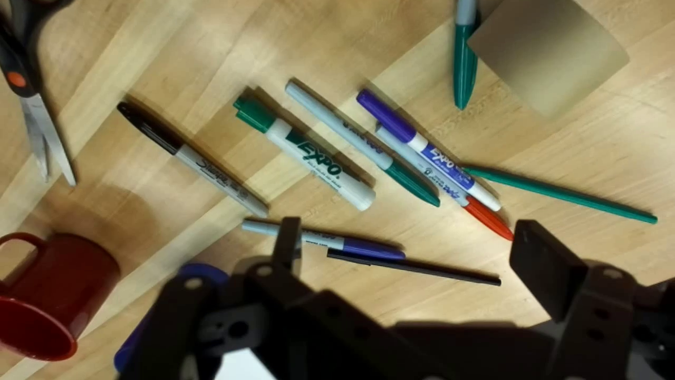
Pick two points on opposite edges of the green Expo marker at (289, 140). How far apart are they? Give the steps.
Real span ≈ 12.1 cm
Opposite edges: (236, 100), (371, 203)
Span in pixels = √((371 - 236)² + (203 - 100)²) = 170 px
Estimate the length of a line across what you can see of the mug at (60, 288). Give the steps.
Real span ≈ 11.5 cm
Opposite edges: (60, 234), (60, 360)
Span in pixels = 360 - 234 = 126 px
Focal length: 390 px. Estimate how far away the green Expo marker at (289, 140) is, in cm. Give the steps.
Depth = focal length × real span / span in pixels = 390 × 12.1 / 170 = 27.8 cm
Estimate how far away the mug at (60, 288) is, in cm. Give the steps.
Depth = focal length × real span / span in pixels = 390 × 11.5 / 126 = 35.6 cm
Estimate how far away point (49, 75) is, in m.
0.279
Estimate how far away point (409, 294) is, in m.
0.365
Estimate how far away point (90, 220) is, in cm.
36.1
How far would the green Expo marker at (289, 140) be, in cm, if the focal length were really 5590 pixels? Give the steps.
Depth = focal length × real span / span in pixels = 5590 × 12.1 / 170 = 397.9 cm
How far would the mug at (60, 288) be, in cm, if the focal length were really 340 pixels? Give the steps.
Depth = focal length × real span / span in pixels = 340 × 11.5 / 126 = 31.0 cm
